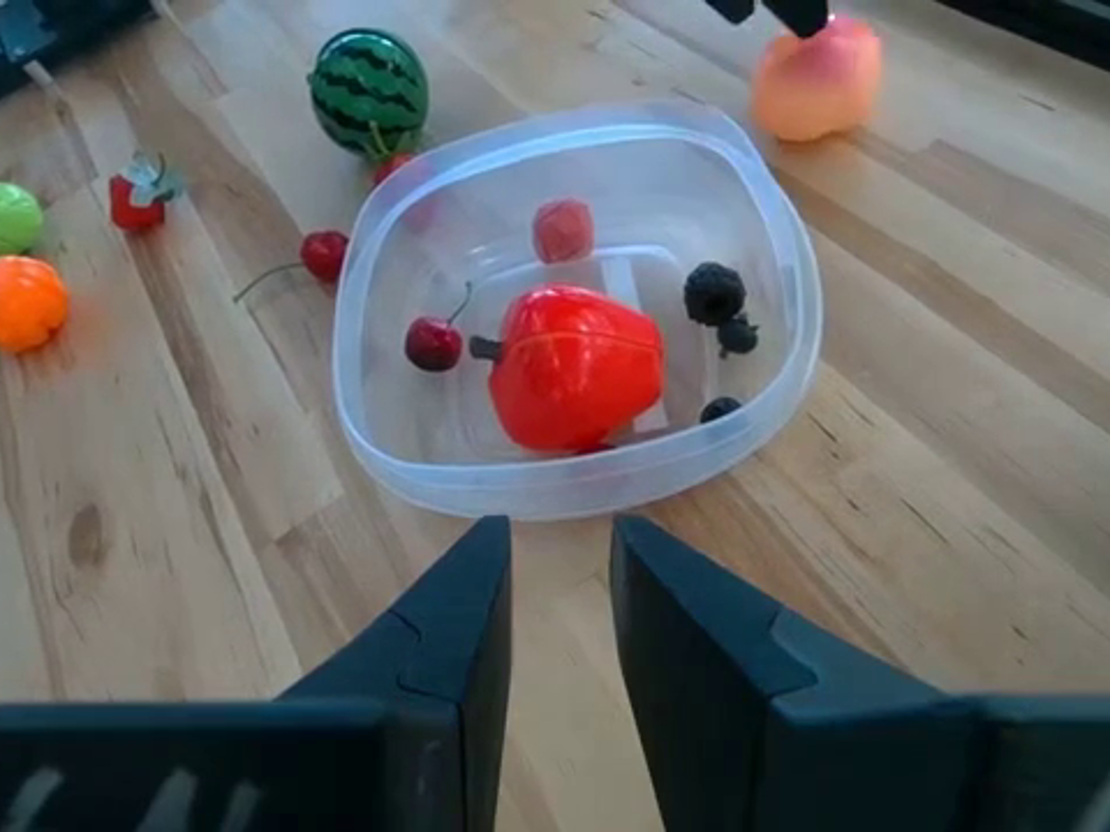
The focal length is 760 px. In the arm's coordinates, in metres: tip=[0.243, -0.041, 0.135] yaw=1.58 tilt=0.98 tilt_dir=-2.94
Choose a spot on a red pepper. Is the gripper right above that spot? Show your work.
Red pepper: pixel (570, 368)
Spot straight below the gripper: (676, 747)
Gap right in the picture ≈ -0.017 m
Gap up in the picture ≈ 0.115 m
Picture right, in the arm's axes = (cos(yaw), sin(yaw)) = (cos(1.58), sin(1.58)) = (-0.009, 1.000)
Picture up, in the arm's axes = (-sin(yaw), cos(yaw)) = (-1.000, -0.009)
Move = gap right × picture right + gap up × picture up = -0.017 × (-0.009, 1.000) + 0.115 × (-1.000, -0.009) = (-0.115, -0.018) m
Target = tip + move = (0.243, -0.041) + (-0.115, -0.018) = (0.128, -0.059) m
Length of the move = √((-0.115)² + (-0.018)²) = 0.116 m
Lined up (within 0.02 m)? 0.116 ≥ 0.02, so no
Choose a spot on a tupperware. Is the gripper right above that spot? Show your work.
Tupperware: pixel (428, 428)
Spot straight below the gripper: (676, 747)
Gap right in the picture ≈ -0.085 m
Gap up in the picture ≈ 0.128 m
Picture right, in the arm's axes = (cos(yaw), sin(yaw)) = (cos(1.58), sin(1.58)) = (-0.009, 1.000)
Picture up, in the arm's axes = (-sin(yaw), cos(yaw)) = (-1.000, -0.009)
Move = gap right × picture right + gap up × picture up = -0.085 × (-0.009, 1.000) + 0.128 × (-1.000, -0.009) = (-0.127, -0.086) m
Target = tip + move = (0.243, -0.041) + (-0.127, -0.086) = (0.116, -0.127) m
Length of the move = √((-0.127)² + (-0.086)²) = 0.153 m
Lined up (within 0.02 m)? 0.153 ≥ 0.02, so no
